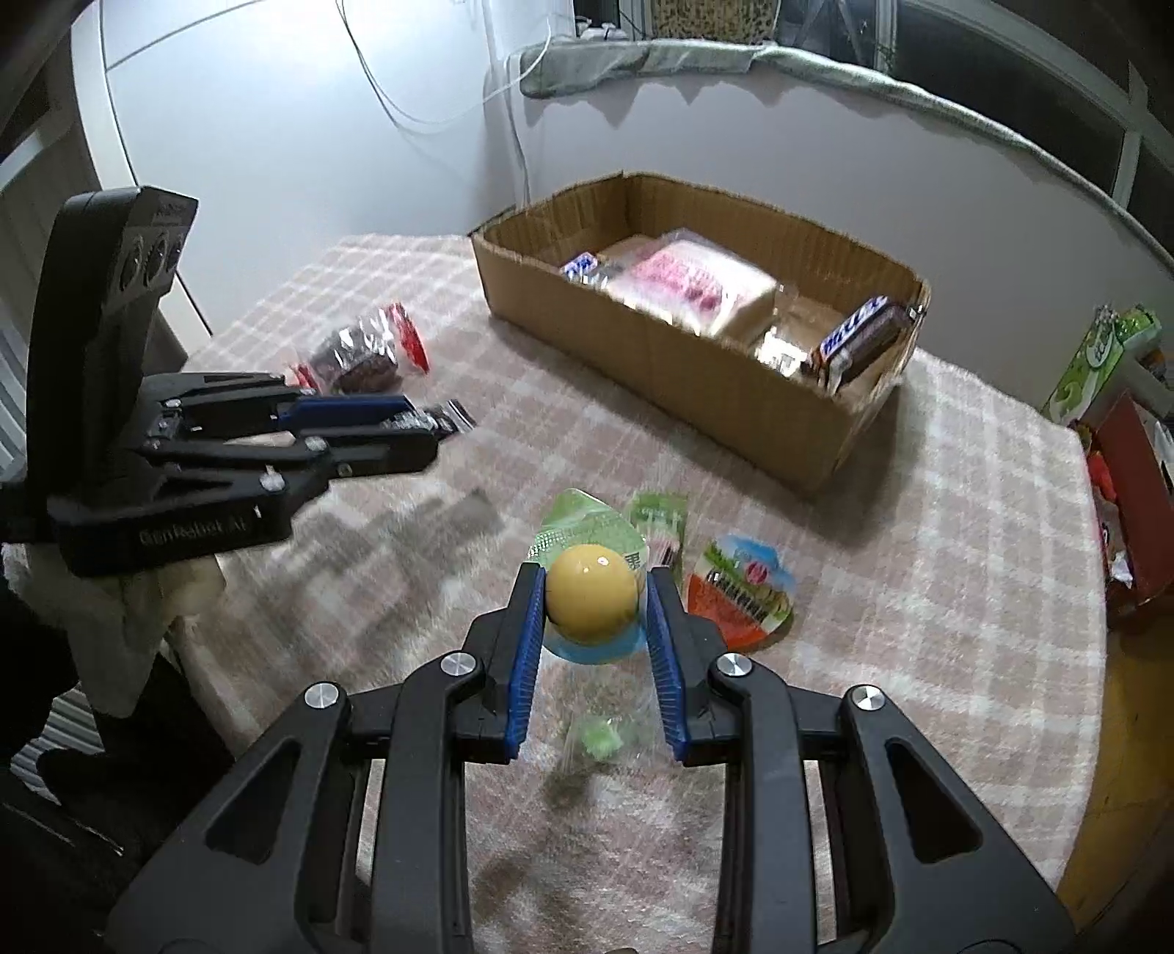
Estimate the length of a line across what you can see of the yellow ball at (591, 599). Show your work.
Physical size: about 2.7 cm
Opposite edges: (591, 544), (591, 645)
Size in the image = 645 - 544 = 101 px
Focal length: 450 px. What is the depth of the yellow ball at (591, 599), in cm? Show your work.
Depth = focal length * physical size / size in the image = 450 * 2.7 / 101 = 12.0 cm
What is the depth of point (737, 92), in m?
0.464
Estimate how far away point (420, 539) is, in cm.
20.0
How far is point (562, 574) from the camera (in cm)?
11.4
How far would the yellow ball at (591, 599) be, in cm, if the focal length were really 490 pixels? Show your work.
Depth = focal length * physical size / size in the image = 490 * 2.7 / 101 = 13.1 cm
